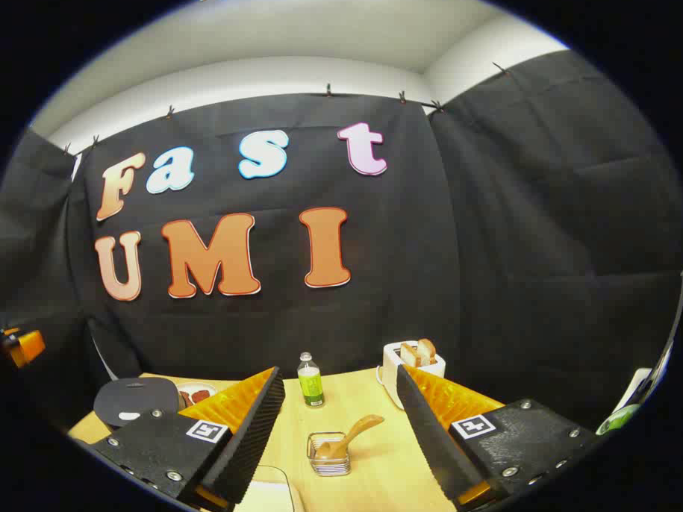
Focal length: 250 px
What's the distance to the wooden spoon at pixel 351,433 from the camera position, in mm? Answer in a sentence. Looking through the camera, the wooden spoon at pixel 351,433 is about 282 mm away.
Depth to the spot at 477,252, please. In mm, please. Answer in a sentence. The distance from the camera to the spot at 477,252 is 804 mm.
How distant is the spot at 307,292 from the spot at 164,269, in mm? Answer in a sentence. The spot at 164,269 and the spot at 307,292 sit about 551 mm from each other.
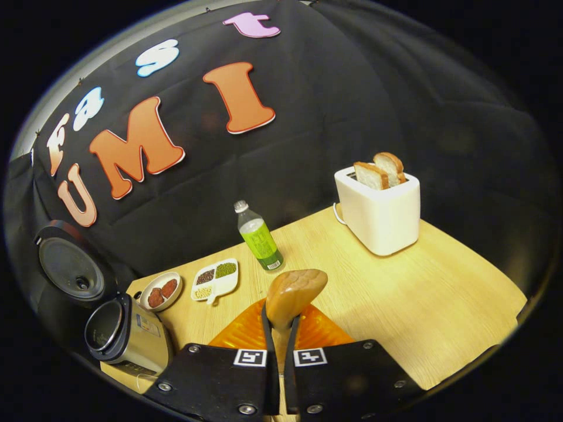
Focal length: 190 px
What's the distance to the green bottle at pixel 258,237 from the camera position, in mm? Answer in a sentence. Looking through the camera, the green bottle at pixel 258,237 is about 394 mm away.
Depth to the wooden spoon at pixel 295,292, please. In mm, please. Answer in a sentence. The distance from the camera to the wooden spoon at pixel 295,292 is 98 mm.
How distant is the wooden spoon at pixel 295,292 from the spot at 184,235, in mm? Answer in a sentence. The spot at 184,235 and the wooden spoon at pixel 295,292 sit about 652 mm from each other.
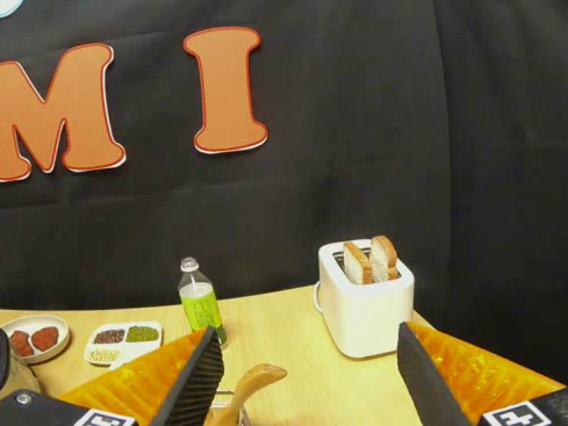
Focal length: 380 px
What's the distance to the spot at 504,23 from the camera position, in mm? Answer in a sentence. Looking through the camera, the spot at 504,23 is about 592 mm away.
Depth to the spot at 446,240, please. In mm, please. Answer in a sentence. The distance from the camera to the spot at 446,240 is 929 mm.
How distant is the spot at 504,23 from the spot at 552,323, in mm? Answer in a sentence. The spot at 552,323 and the spot at 504,23 sit about 761 mm from each other.
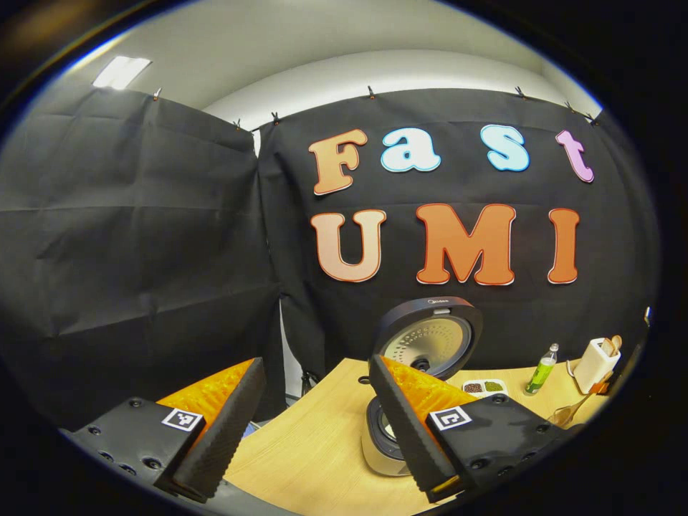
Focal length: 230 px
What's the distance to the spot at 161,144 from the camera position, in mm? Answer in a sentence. Looking through the camera, the spot at 161,144 is about 551 mm away.
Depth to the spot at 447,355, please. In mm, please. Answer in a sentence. The distance from the camera to the spot at 447,355 is 417 mm.
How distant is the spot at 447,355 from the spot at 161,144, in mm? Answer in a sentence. The spot at 161,144 and the spot at 447,355 sit about 1165 mm from each other.
